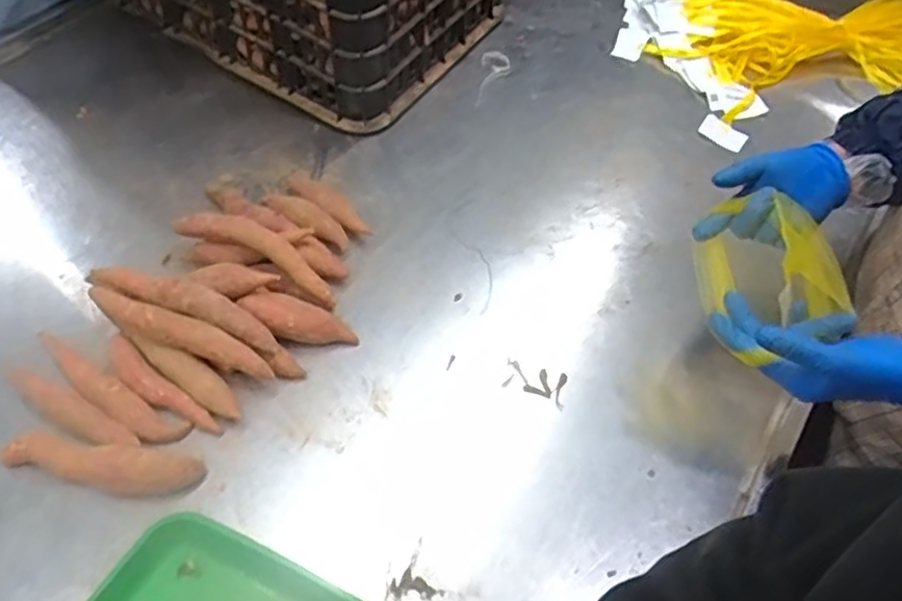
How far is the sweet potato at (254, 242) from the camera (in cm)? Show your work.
Endpoints: (175, 221), (335, 302)
Physical size ≈ 18.2 cm
Size in pixels = √((335 − 175)² + (302 − 221)²) = 179 px
Focal length ≈ 700 px
Distance = focal length × physical size / size in pixels = 700 × 18.2 / 179 = 71.2 cm
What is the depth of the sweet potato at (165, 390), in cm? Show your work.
Endpoints: (111, 338), (219, 434)
Physical size ≈ 13.6 cm
Size in pixels = √((219 − 111)² + (434 − 338)²) = 144 px
Distance = focal length × physical size / size in pixels = 700 × 13.6 / 144 = 66.1 cm
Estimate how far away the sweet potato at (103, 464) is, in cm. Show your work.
Endpoints: (0, 451), (200, 481)
Physical size ≈ 17.7 cm
Size in pixels = √((200 − 0)² + (481 − 451)²) = 202 px
Distance = focal length × physical size / size in pixels = 700 × 17.7 / 202 = 61.3 cm
